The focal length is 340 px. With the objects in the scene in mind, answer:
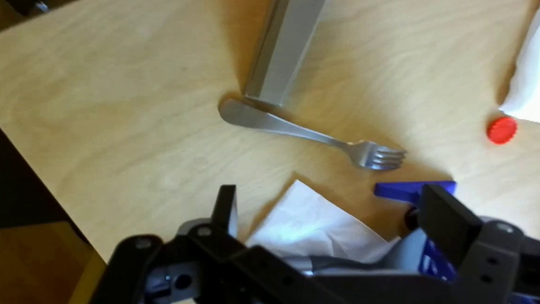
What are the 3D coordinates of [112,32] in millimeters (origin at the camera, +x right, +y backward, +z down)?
(-136, -294, -103)

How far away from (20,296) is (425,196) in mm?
1679

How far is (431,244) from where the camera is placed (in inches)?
15.44

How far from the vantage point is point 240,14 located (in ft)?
0.997

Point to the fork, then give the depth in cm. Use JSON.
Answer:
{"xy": [305, 133], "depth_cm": 35.2}

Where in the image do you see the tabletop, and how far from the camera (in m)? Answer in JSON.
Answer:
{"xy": [151, 105], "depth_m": 0.324}

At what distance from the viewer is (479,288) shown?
82mm

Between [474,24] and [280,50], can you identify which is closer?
[280,50]

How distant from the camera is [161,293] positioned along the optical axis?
112mm

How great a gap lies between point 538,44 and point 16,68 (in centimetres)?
49.2

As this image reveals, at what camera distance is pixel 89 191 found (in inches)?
13.76

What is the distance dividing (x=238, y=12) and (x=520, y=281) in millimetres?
275

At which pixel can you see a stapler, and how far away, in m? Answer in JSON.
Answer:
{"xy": [288, 44], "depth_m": 0.272}

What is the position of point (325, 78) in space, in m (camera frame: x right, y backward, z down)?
(0.054, -0.339, -0.073)

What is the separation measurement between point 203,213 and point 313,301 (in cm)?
31.7

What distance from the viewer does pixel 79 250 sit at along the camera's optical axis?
51.03 inches

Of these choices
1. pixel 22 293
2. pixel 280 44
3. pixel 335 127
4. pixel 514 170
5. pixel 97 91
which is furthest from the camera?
pixel 22 293

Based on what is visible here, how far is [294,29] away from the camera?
0.266m

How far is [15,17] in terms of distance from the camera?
37.74 inches

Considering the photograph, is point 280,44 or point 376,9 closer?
point 280,44
